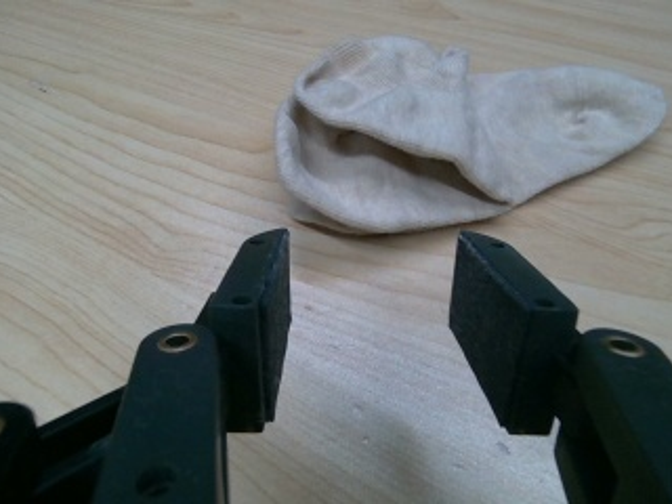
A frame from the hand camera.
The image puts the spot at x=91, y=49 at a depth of 0.261 metres.
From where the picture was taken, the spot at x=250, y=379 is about 0.076 metres away.
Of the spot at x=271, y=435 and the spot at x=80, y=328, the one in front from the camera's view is the spot at x=271, y=435.
